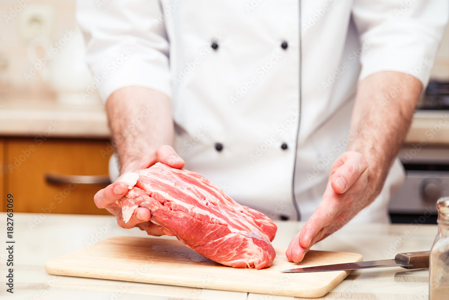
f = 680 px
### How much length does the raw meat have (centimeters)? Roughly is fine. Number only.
25

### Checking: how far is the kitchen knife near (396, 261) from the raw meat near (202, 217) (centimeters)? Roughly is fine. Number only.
29

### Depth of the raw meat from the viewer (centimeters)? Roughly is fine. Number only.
99

